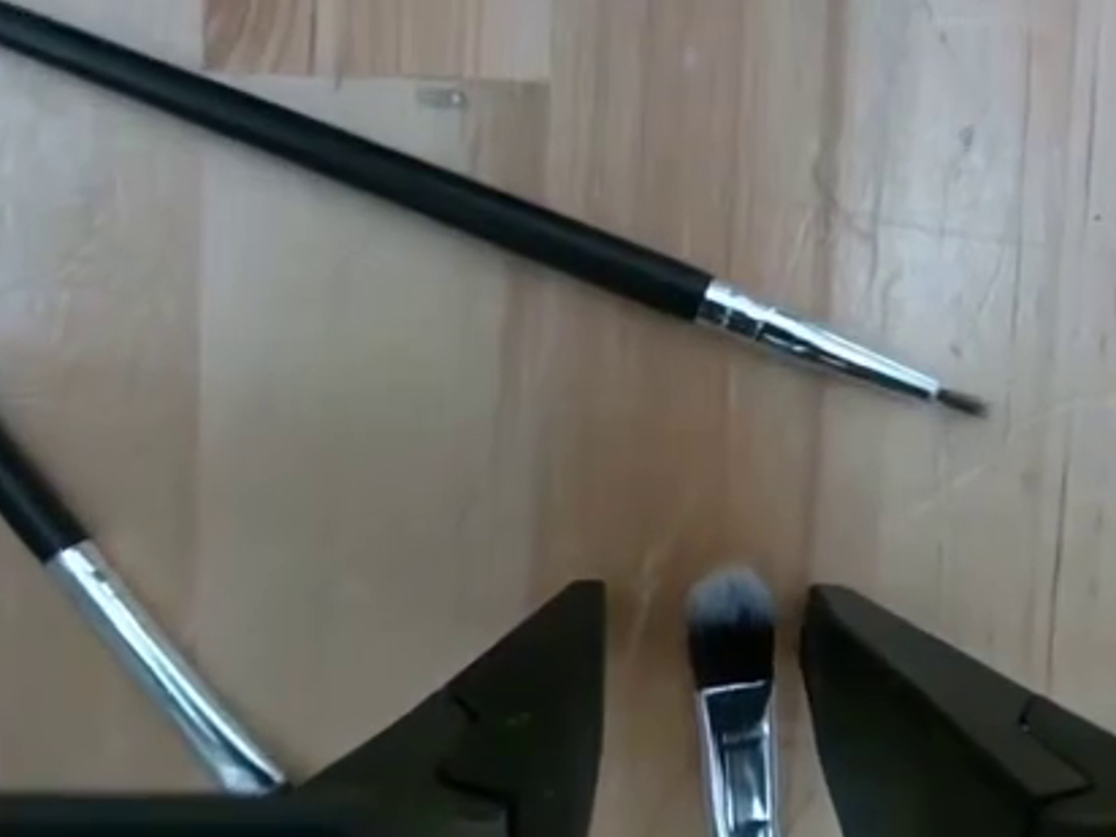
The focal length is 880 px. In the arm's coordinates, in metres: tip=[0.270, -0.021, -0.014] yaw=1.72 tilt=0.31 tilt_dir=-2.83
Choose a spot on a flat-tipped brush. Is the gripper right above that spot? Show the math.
Flat-tipped brush: pixel (727, 721)
Spot straight below the gripper: (712, 618)
Offset right in the picture: about 0.002 m
Offset up in the picture: about -0.013 m
Picture right, in the arm's axes = (cos(yaw), sin(yaw)) = (cos(1.72), sin(1.72)) = (-0.149, 0.989)
Picture up, in the arm's axes = (-sin(yaw), cos(yaw)) = (-0.989, -0.149)
Move = offset right * picture right + offset up * picture up = 0.002 * (-0.149, 0.989) + (-0.013) * (-0.989, -0.149) = (0.013, 0.004) m
Target = tip + move = (0.270, -0.021) + (0.013, 0.004) = (0.283, -0.017) m
Distance to move = sqrt(0.013^2 + 0.004^2) = 0.014 m
Lined up (within 0.02 m)? 0.014 < 0.02, so yes
